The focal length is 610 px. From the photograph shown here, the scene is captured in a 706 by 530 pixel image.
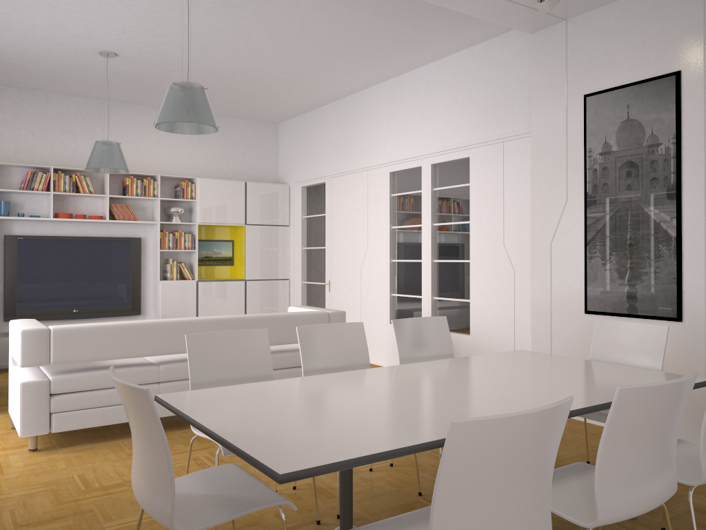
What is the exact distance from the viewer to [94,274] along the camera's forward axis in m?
8.14

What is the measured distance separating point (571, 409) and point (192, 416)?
1.49m

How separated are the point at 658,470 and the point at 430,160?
5021mm

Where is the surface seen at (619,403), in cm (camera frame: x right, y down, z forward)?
(83, 47, 191)

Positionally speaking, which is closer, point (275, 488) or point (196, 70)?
point (275, 488)

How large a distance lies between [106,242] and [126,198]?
65 cm

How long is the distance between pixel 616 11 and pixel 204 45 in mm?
3878

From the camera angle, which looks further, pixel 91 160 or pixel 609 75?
pixel 91 160

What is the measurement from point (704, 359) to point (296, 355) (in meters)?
3.10

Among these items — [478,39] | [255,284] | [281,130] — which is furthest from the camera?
[281,130]

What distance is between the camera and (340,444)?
6.50 feet

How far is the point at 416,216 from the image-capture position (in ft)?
23.2

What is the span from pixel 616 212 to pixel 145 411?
397cm

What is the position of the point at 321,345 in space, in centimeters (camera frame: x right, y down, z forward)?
(-19, 56, 365)

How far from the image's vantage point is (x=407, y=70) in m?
7.06

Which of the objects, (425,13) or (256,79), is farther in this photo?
(256,79)

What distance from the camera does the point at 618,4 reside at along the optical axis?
474cm

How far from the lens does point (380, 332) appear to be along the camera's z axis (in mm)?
7549

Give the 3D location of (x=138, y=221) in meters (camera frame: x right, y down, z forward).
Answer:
(-2.90, -0.41, 8.27)

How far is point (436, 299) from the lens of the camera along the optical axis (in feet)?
22.2

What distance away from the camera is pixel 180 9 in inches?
210

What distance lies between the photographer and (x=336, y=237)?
8.42 m

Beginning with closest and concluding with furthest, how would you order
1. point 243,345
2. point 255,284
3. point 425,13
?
1. point 243,345
2. point 425,13
3. point 255,284
